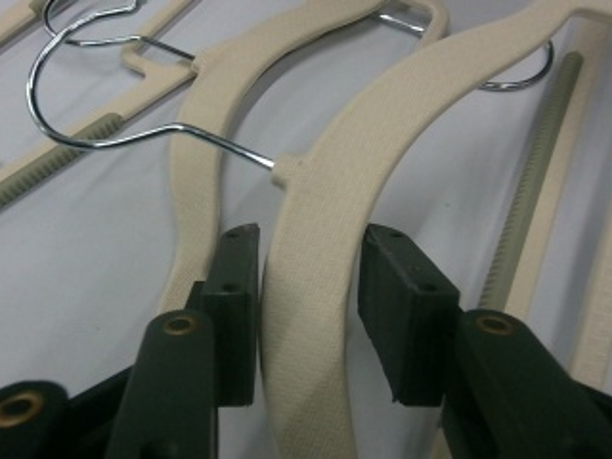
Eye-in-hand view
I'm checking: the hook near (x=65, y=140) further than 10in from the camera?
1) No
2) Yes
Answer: 1)
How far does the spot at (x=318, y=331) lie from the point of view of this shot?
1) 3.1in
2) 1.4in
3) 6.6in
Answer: 1)
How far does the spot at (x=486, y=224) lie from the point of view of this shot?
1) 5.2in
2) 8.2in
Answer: 1)
